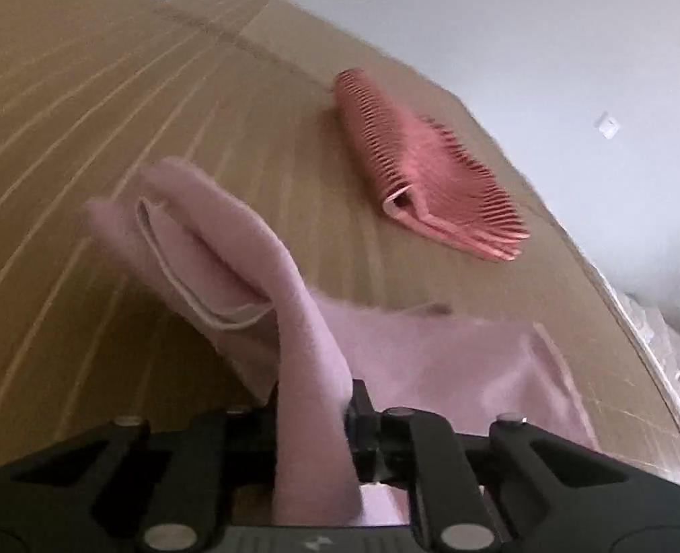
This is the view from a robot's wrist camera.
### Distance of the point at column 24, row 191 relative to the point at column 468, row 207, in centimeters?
~44.0 centimeters

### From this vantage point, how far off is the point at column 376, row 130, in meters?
Around 0.532 meters.

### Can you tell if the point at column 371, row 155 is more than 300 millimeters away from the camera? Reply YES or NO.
YES

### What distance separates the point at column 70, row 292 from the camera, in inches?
It's about 8.7 inches away.

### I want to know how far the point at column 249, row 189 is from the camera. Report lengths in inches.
I'd estimate 15.1 inches.

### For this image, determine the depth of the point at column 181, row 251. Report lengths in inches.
Its depth is about 7.0 inches.

